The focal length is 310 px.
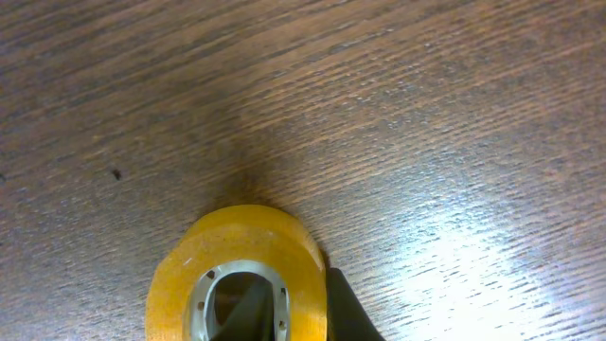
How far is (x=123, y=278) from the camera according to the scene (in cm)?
9.9

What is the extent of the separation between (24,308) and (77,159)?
5.5cm

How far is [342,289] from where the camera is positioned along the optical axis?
76 mm

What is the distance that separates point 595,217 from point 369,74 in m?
0.086

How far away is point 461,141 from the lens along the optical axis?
9.2 cm

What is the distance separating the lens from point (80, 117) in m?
0.089

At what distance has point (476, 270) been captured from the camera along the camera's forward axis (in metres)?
0.100

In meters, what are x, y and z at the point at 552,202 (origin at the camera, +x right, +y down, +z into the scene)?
(0.080, 0.010, 0.096)

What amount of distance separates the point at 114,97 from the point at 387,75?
0.261 feet

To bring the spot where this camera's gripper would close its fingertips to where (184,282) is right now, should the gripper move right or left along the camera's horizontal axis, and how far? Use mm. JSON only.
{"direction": "left", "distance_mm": 32}

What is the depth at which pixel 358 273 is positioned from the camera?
0.099 m

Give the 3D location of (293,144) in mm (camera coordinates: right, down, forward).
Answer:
(-2, -7, 92)

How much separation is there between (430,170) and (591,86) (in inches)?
2.07

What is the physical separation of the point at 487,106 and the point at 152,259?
4.45 inches

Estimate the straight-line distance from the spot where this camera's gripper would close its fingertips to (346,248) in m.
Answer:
0.018

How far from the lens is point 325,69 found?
3.47 inches

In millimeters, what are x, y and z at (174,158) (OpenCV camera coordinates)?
(-37, -3, 92)

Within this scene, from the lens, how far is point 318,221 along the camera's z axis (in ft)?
0.315

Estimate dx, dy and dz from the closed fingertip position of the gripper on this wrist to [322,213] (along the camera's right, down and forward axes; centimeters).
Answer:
(0.7, -2.1, 0.1)

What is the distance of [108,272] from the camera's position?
0.098 meters

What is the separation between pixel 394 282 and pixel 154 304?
0.239 feet
